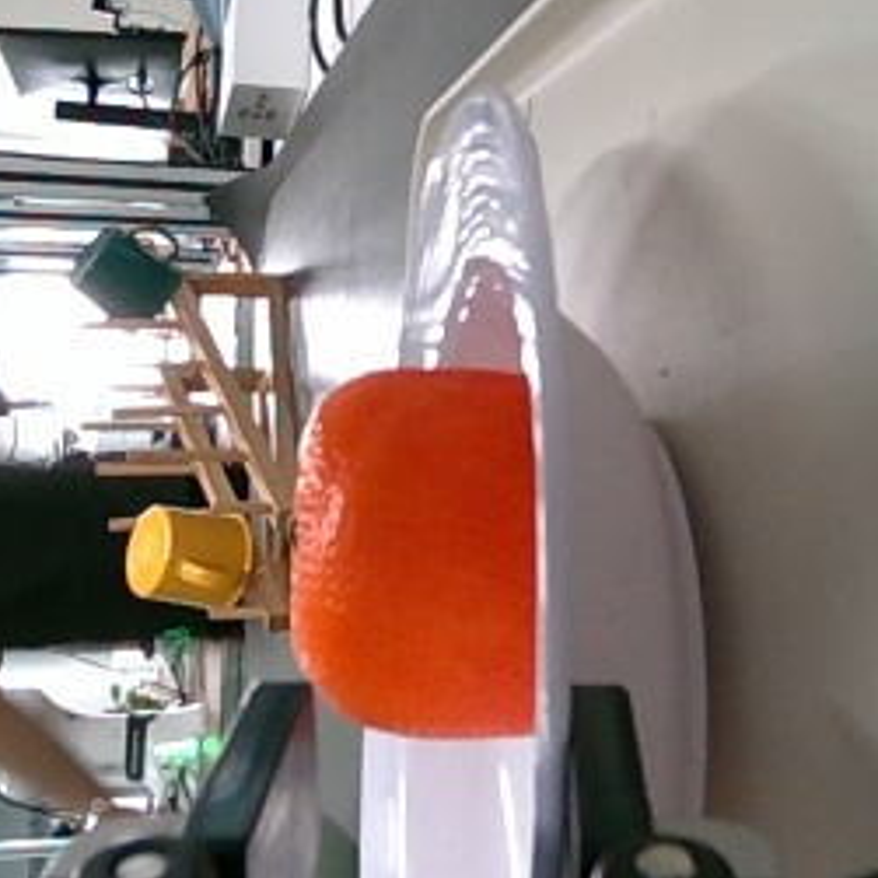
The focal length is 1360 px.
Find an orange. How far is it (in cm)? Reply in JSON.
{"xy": [414, 484], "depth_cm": 19.4}
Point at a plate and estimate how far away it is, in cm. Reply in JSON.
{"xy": [463, 855], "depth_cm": 27.0}
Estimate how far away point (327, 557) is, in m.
0.197
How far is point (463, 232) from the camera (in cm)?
24.6
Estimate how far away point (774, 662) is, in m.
0.192
